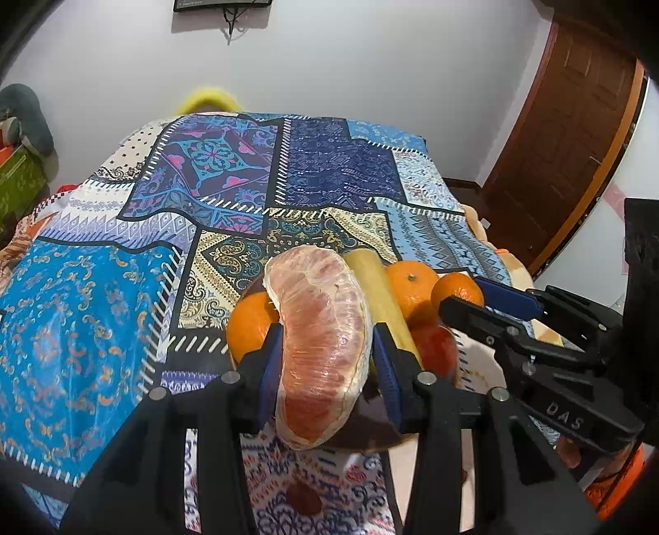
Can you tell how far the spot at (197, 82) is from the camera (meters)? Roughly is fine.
It's 0.76 meters away.
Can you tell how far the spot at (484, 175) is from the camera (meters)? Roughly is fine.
It's 1.80 meters away.
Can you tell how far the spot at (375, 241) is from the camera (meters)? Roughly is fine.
It's 0.30 meters away.
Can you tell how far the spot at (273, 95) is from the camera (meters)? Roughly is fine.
It's 0.95 meters away.
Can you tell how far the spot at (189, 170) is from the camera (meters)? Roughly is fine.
It's 0.28 meters away.
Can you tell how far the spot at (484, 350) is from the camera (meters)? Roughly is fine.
It's 0.23 meters away.
